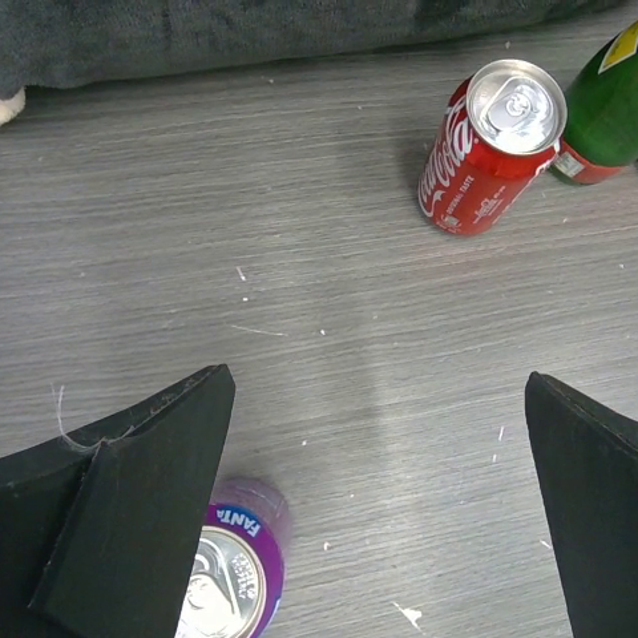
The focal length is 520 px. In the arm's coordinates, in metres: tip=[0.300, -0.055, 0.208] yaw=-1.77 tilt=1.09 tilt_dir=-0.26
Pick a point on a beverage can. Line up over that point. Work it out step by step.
Beverage can: pixel (233, 597)
Spot straight below the gripper: (346, 407)
Gap right in the image ≈ -0.050 m
Gap up in the image ≈ -0.081 m
Image right, in the arm's axes = (cos(yaw), sin(yaw)) = (cos(-1.77), sin(-1.77)) = (-0.198, -0.980)
Image up, in the arm's axes = (-sin(yaw), cos(yaw)) = (0.980, -0.198)
Move = gap right * image right + gap up * image up = -0.050 * (-0.198, -0.980) + (-0.081) * (0.980, -0.198) = (-0.069, 0.065) m
New position = tip + move = (0.300, -0.055) + (-0.069, 0.065) = (0.231, 0.010) m
Distance to move = sqrt((-0.069)^2 + 0.065^2) = 0.095 m
Lined up already (within 0.02 m)? 0.095 >= 0.02, so no
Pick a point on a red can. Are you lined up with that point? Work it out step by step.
Red can: pixel (501, 126)
Spot straight below the gripper: (346, 407)
Gap right in the image ≈ 0.070 m
Gap up in the image ≈ 0.135 m
Image right, in the arm's axes = (cos(yaw), sin(yaw)) = (cos(-1.77), sin(-1.77)) = (-0.198, -0.980)
Image up, in the arm's axes = (-sin(yaw), cos(yaw)) = (0.980, -0.198)
Move = gap right * image right + gap up * image up = 0.070 * (-0.198, -0.980) + 0.135 * (0.980, -0.198) = (0.118, -0.095) m
New position = tip + move = (0.300, -0.055) + (0.118, -0.095) = (0.418, -0.150) m
Distance to move = sqrt(0.118^2 + (-0.095)^2) = 0.151 m
Lined up (within 0.02 m)? 0.151 >= 0.02, so no
